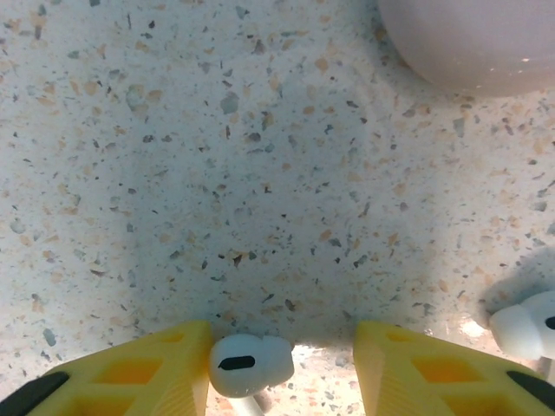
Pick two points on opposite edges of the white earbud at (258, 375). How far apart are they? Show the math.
Actual span ≈ 2.2 cm
Endpoints: (210, 375), (292, 375)
Span in pixels = 292 - 210 = 82 px
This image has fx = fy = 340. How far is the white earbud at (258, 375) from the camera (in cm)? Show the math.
Distance from the camera = focal length * actual span / span in pixels = 340 * 2.2 / 82 = 9.1 cm
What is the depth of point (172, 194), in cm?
8.7
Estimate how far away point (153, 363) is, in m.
0.07
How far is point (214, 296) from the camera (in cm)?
9.2
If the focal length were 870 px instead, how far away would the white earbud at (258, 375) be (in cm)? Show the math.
Distance from the camera = focal length * actual span / span in pixels = 870 * 2.2 / 82 = 23.3 cm
